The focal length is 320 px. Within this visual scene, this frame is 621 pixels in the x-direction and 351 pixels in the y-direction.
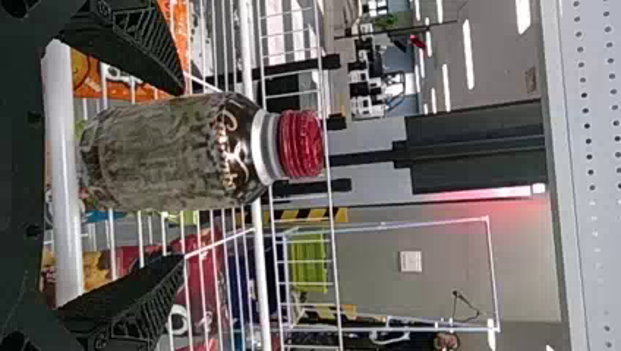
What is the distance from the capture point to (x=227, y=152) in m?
0.152

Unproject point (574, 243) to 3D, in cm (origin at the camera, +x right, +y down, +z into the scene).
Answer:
(27.6, 7.2, 32.7)

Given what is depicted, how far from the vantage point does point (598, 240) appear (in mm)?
323

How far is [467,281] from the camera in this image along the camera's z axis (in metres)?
1.847

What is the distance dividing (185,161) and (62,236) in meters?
0.077

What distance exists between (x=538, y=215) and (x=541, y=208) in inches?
1.76

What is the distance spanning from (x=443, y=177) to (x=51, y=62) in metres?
1.276

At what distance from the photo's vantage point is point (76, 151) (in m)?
0.169

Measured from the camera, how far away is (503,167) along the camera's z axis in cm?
118.9

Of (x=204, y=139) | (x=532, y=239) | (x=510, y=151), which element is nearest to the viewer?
(x=204, y=139)

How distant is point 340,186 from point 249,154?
139.0cm

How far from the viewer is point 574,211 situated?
1.077 ft

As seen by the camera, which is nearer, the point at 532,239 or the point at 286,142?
the point at 286,142

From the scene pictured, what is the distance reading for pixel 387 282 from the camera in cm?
197.4

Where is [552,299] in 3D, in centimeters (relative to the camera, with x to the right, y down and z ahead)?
(138.0, 71.3, 178.8)

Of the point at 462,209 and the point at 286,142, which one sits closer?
the point at 286,142

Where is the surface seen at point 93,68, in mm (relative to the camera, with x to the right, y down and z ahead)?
(-266, -130, 384)

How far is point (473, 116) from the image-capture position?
4.133ft

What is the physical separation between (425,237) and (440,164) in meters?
0.809

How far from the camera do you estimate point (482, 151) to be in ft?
3.750

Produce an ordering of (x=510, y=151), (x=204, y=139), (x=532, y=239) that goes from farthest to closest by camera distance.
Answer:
(x=532, y=239) > (x=510, y=151) > (x=204, y=139)

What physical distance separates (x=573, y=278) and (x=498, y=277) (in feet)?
5.944

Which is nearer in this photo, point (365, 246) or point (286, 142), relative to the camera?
point (286, 142)
